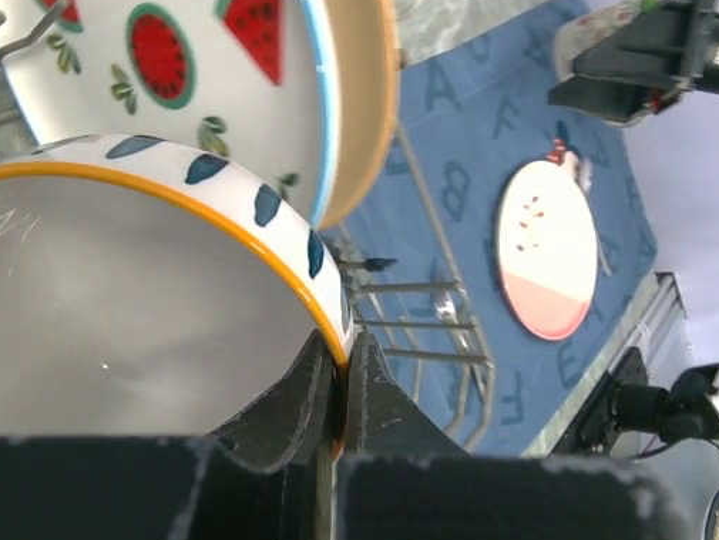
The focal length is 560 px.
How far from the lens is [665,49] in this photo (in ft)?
1.376

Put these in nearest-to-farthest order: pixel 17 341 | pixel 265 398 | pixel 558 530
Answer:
pixel 558 530 → pixel 265 398 → pixel 17 341

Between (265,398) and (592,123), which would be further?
(592,123)

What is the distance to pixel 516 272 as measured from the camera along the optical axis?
2.007 ft

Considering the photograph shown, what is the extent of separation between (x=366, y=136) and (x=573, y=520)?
0.651 ft

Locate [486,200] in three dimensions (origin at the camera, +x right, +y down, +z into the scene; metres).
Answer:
(0.135, -0.074, 0.591)

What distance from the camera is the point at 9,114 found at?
1.054 ft

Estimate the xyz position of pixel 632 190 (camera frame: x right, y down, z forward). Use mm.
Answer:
(412, -120, 828)

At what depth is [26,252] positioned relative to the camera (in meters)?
0.151

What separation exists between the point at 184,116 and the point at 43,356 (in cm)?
12.0

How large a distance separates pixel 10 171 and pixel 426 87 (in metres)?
0.485

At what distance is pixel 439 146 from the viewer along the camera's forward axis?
54.9cm

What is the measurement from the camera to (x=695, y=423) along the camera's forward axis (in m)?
0.634

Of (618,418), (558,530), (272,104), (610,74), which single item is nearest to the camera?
(558,530)

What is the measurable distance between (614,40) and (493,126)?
0.189m

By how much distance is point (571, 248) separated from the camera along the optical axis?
68.8 cm

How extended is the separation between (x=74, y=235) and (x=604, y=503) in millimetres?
153

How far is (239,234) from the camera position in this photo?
10.9 cm

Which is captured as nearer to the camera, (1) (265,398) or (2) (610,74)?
(1) (265,398)

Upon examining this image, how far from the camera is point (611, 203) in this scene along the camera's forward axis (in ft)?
2.559

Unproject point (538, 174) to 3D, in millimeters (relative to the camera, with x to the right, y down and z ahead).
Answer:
(210, -111, 649)

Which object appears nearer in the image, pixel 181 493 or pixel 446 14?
pixel 181 493

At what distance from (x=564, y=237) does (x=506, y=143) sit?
14.7 cm
